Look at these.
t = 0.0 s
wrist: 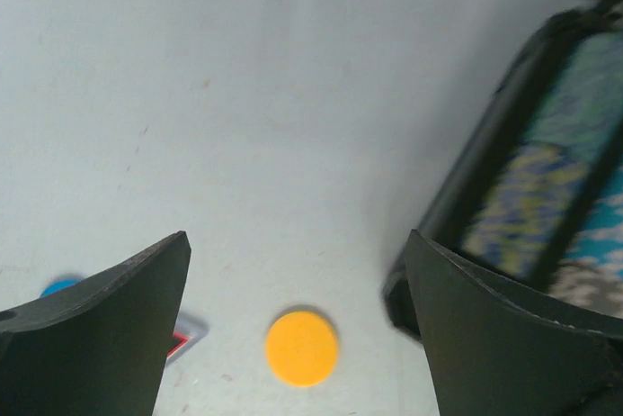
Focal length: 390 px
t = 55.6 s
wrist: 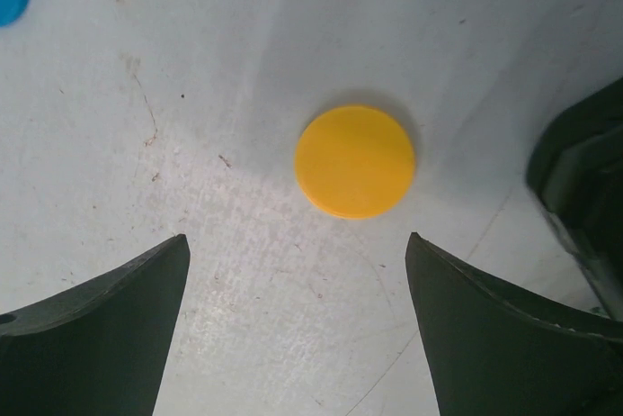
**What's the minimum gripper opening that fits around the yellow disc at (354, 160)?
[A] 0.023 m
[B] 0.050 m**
B

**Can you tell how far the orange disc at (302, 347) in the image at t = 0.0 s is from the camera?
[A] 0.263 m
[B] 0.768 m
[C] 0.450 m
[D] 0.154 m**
A

